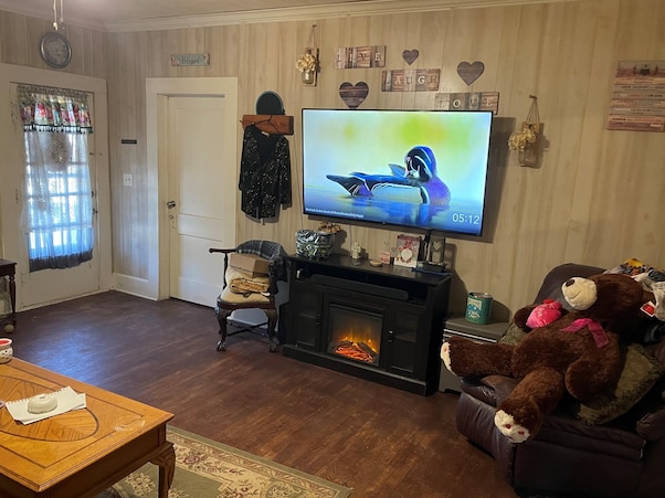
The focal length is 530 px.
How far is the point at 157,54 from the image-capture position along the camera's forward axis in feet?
15.7

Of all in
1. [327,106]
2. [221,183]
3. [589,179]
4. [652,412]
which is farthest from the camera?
[221,183]

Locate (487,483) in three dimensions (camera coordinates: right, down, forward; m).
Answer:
(0.75, 1.14, 2.59)

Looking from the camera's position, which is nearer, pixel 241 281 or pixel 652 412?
pixel 652 412

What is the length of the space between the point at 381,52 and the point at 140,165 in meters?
2.59

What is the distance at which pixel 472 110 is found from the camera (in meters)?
3.34

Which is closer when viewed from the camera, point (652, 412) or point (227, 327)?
point (652, 412)

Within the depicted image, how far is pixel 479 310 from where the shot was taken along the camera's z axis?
135 inches

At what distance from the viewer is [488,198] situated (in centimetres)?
354

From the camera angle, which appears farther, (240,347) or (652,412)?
(240,347)

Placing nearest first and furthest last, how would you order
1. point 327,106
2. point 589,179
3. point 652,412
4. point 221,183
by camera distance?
point 652,412 < point 589,179 < point 327,106 < point 221,183

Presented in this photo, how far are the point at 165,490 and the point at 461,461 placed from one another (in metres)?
1.49

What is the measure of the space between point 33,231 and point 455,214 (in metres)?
3.63

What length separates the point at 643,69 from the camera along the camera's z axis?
3.03 metres

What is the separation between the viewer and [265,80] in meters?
4.26

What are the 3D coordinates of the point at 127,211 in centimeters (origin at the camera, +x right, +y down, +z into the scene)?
(-203, -37, 524)

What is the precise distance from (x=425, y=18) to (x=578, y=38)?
38.5 inches

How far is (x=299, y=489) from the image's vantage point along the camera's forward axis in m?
2.45

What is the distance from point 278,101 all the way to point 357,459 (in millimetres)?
2773

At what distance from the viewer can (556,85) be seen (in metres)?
3.26

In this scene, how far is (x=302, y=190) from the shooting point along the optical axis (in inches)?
165

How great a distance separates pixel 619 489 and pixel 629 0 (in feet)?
8.51

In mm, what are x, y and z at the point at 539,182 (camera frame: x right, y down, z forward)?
(1315, -421, 3379)
